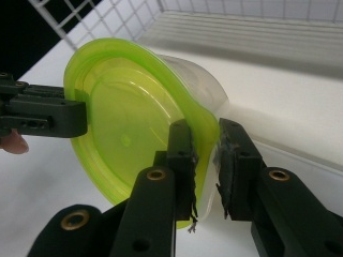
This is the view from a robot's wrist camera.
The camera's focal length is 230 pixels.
Checking: how far is the spot at pixel (42, 60) from the spot at pixel (258, 179)? Give it in cm.
48.6 cm
distance camera the lid at (126, 118)
Give it in cm.
14.0 cm
Can you estimate how far the lid at (126, 118) is from the spot at pixel (307, 120)? Give it in cm.
14.8 cm
In terms of distance to the camera, which is greater: the spot at pixel (307, 120) or the spot at pixel (129, 74)?
the spot at pixel (307, 120)
